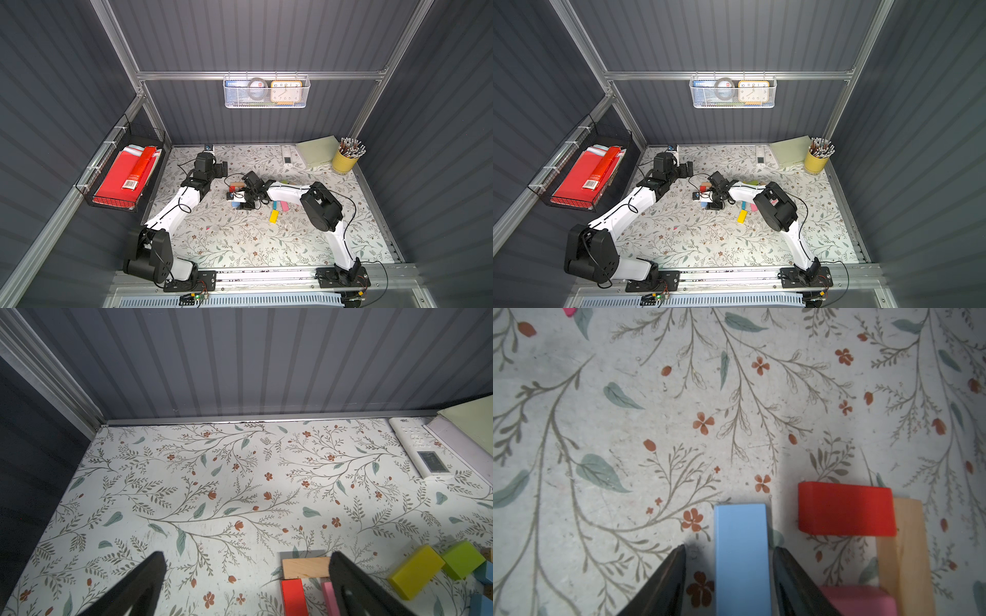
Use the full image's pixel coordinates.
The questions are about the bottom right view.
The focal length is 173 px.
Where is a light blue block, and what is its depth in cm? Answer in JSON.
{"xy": [742, 574], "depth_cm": 8.7}
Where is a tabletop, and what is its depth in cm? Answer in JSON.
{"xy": [652, 414], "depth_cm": 11.0}
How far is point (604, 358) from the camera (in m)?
0.111
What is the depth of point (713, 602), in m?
0.097
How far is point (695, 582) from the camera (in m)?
0.098
